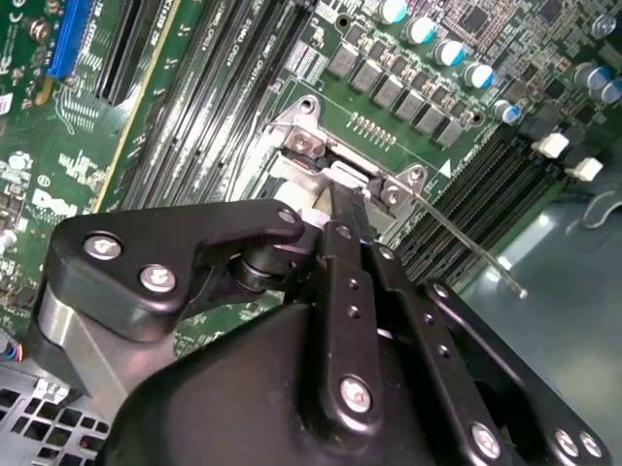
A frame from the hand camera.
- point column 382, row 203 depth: 17.0 cm
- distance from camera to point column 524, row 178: 16.6 cm
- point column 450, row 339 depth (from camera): 9.0 cm
